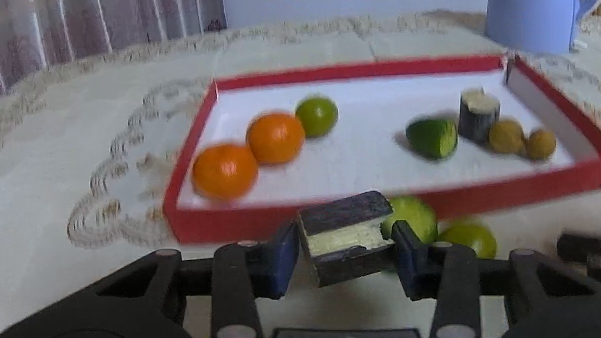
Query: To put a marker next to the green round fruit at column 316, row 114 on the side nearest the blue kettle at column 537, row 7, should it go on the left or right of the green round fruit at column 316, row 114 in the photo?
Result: right
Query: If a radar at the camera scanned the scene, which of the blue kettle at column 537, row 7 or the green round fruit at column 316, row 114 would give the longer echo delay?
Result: the blue kettle
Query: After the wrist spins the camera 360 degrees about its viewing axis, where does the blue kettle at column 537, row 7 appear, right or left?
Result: right
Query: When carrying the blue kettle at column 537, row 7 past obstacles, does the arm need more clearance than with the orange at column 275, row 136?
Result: yes
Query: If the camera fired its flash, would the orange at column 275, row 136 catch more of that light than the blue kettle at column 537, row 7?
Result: yes
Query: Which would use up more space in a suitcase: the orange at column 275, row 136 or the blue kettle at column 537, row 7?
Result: the blue kettle
